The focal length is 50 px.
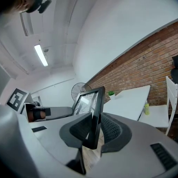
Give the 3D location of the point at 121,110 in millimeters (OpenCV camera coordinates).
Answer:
(318, 225, 443)

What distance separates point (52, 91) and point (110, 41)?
11.231 feet

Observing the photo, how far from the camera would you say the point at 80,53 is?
1.873m

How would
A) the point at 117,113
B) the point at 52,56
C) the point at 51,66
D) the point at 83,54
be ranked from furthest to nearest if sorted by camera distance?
the point at 51,66
the point at 52,56
the point at 83,54
the point at 117,113

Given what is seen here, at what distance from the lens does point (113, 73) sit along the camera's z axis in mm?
1119

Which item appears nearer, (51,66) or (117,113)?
(117,113)

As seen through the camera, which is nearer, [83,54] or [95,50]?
[95,50]

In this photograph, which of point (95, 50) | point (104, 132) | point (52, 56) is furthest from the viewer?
point (52, 56)

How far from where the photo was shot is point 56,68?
3097mm

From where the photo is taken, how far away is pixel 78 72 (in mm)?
2904

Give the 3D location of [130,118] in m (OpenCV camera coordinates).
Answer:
(0.304, 0.228, 0.294)

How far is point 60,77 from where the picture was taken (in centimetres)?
311.2

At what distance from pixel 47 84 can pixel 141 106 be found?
3.845m

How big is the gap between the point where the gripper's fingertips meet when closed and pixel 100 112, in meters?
0.016

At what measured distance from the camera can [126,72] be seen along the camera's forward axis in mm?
834

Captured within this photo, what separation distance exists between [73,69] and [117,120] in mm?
3810

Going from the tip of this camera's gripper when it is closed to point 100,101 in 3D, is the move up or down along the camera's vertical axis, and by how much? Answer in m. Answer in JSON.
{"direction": "up", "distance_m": 0.020}

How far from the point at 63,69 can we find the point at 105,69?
294.0cm

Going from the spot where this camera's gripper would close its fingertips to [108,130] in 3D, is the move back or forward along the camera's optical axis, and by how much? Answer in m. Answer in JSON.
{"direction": "back", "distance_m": 0.034}

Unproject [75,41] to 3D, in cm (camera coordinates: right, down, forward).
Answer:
(-61.3, -193.6, 170.1)

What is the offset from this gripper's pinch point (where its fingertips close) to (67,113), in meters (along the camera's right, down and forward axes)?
(-0.069, 0.017, 0.030)

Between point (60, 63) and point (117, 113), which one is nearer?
point (117, 113)

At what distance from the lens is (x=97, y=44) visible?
1003 mm

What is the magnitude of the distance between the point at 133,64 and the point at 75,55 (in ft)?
8.639

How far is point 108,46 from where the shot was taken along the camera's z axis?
2.639 feet

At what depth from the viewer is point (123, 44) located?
559 mm

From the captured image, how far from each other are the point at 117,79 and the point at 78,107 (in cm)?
118.8
